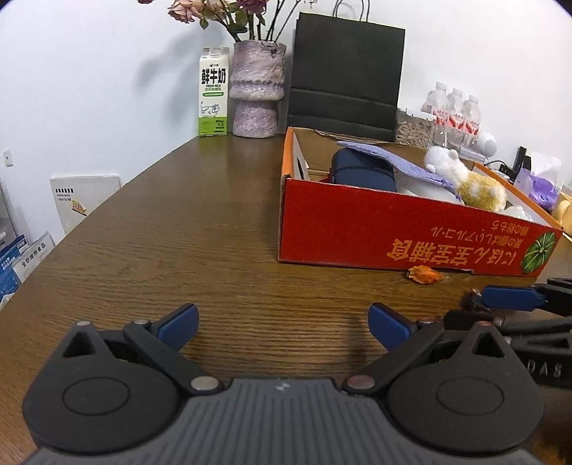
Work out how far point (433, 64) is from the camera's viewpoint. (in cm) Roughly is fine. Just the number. 54
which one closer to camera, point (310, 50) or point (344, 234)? point (344, 234)
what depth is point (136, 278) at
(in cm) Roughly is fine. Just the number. 19
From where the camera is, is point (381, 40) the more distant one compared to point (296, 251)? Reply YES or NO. YES
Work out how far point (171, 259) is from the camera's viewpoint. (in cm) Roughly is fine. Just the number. 21
